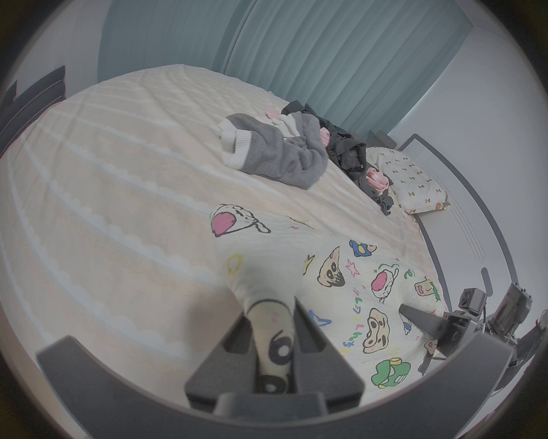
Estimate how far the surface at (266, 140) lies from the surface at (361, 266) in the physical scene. approx. 25.4 centimeters
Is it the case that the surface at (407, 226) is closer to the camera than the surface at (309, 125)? no
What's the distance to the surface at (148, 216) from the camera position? approx. 14.1 centimeters
